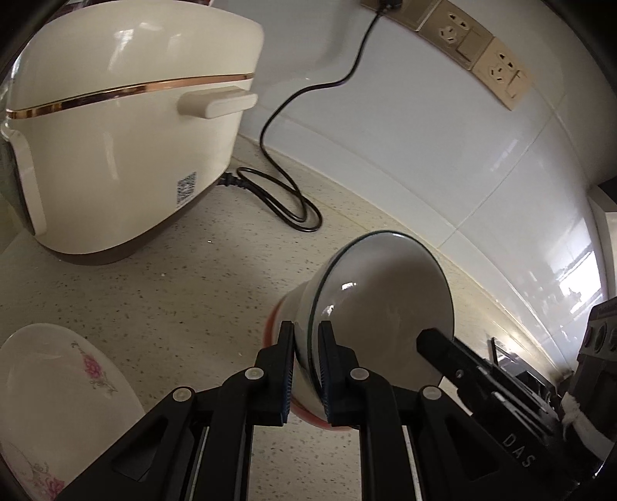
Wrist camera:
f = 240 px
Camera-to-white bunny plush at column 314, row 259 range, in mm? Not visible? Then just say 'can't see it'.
can't see it

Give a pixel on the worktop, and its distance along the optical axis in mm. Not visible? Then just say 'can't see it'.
column 162, row 293, 181mm

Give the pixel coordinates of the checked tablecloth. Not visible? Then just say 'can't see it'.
can't see it

